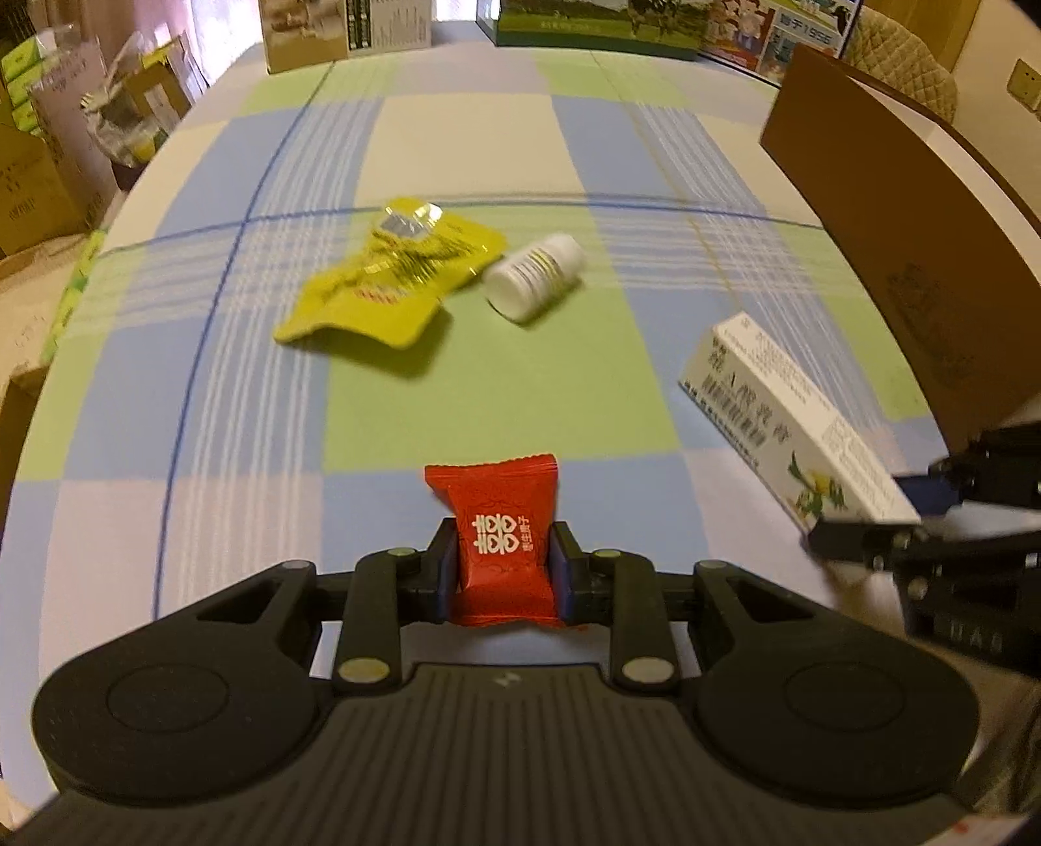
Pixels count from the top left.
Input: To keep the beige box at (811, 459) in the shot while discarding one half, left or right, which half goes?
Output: left
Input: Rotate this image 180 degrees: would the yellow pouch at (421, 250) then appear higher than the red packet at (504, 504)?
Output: no
